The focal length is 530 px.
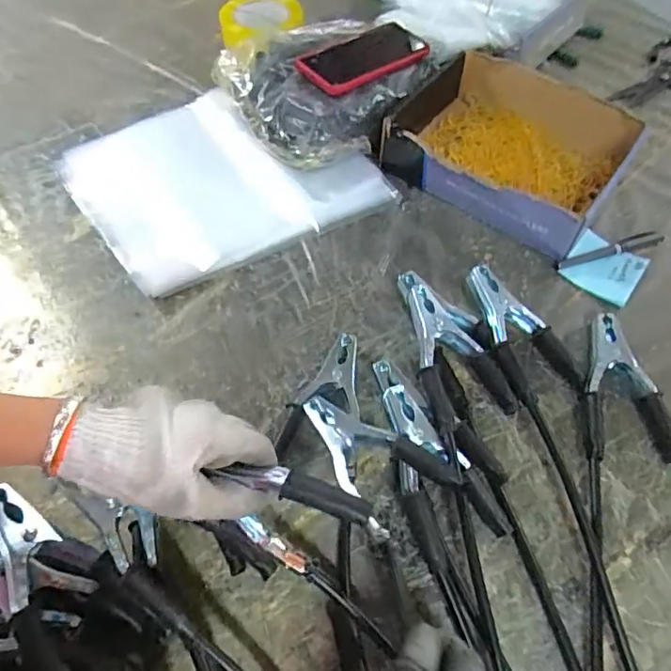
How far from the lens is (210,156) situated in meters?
0.642

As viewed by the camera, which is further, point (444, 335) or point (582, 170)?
point (582, 170)

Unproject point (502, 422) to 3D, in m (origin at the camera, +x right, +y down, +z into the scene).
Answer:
(0.155, 0.081, 0.496)

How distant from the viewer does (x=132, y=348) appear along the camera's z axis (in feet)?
1.766

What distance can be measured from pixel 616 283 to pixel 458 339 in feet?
0.660

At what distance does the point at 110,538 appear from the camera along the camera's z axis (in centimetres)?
36.9

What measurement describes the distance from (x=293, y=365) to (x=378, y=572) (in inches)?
7.99

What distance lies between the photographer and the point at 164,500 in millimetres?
331

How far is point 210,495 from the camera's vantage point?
0.344 m

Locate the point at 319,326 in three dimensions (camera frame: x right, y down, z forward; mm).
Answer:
(-16, -9, 545)

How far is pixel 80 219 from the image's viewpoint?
0.615 metres

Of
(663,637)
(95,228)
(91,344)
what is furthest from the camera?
(95,228)

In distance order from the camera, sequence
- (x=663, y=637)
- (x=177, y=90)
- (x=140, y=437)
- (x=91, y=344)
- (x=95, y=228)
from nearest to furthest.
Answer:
(x=140, y=437)
(x=663, y=637)
(x=91, y=344)
(x=95, y=228)
(x=177, y=90)

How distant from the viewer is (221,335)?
547 millimetres

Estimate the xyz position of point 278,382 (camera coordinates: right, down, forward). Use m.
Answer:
(-0.055, 0.046, 0.517)

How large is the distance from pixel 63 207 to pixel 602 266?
61.7 centimetres

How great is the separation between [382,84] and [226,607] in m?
0.581

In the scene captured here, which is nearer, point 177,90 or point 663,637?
point 663,637

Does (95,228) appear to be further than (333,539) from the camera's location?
Yes

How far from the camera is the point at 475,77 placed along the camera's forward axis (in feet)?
2.220

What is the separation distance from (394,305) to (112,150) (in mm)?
407

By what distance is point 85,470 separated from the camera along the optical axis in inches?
12.44

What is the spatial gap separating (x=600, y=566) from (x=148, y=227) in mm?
553
